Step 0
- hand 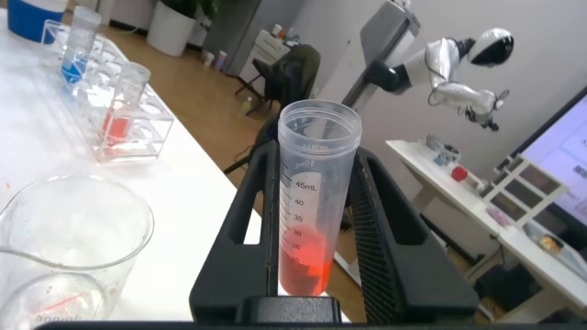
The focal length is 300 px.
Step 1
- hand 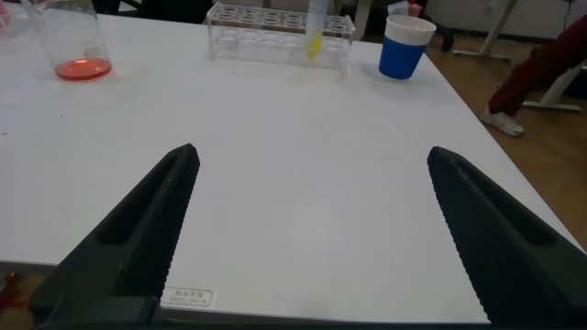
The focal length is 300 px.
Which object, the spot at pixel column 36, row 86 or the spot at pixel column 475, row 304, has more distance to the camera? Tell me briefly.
Looks like the spot at pixel column 36, row 86.
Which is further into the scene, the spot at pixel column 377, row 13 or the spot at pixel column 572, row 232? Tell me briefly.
The spot at pixel column 377, row 13 is the more distant one.
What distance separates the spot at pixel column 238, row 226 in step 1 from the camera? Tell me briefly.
That's 0.9 ft.
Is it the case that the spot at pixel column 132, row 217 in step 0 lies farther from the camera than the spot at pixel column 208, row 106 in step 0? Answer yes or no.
no
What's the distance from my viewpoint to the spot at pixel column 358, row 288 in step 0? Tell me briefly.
5.2 ft.
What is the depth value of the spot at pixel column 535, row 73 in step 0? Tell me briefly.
Roughly 7.4 ft from the viewpoint.
